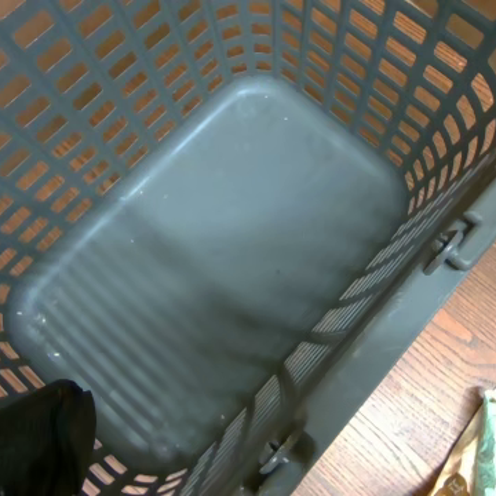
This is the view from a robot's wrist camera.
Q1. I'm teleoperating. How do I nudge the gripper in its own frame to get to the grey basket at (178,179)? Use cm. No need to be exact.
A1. 13 centimetres left / 6 centimetres down / 37 centimetres forward

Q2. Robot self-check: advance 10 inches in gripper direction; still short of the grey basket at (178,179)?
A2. Yep

